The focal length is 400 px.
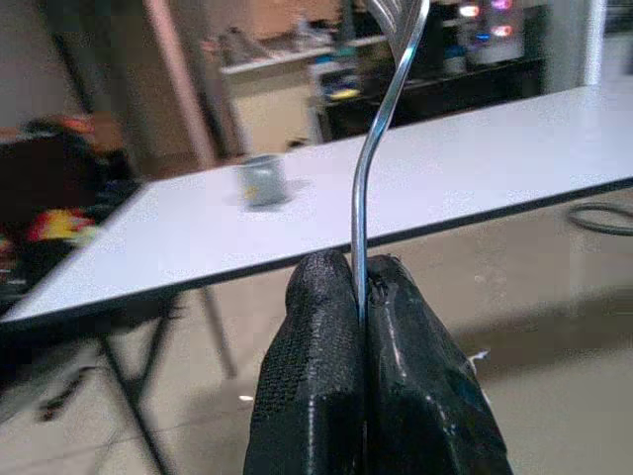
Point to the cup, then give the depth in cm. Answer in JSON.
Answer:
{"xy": [262, 181], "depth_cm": 69.1}

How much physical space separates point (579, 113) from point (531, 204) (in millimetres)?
507

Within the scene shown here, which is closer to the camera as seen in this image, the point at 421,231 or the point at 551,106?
the point at 421,231

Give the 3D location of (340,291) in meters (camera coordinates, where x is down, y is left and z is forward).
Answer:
(0.010, -0.004, 0.077)

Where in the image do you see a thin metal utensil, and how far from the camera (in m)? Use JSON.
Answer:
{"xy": [381, 119], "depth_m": 0.097}

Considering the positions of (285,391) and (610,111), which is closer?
(285,391)

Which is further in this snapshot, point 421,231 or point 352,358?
point 421,231

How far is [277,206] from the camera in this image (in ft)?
2.255

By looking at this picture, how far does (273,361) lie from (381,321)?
20mm

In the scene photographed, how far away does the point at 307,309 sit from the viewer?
0.237ft

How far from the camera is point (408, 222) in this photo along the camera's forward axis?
521 millimetres

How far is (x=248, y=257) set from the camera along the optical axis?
0.519 meters

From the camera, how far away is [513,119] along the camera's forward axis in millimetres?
894

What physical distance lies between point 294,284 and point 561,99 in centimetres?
111.7

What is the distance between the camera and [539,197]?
19.89 inches

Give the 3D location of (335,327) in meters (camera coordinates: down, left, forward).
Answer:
(0.015, -0.003, 0.067)

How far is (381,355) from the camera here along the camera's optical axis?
64mm

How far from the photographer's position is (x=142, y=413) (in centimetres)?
65.8
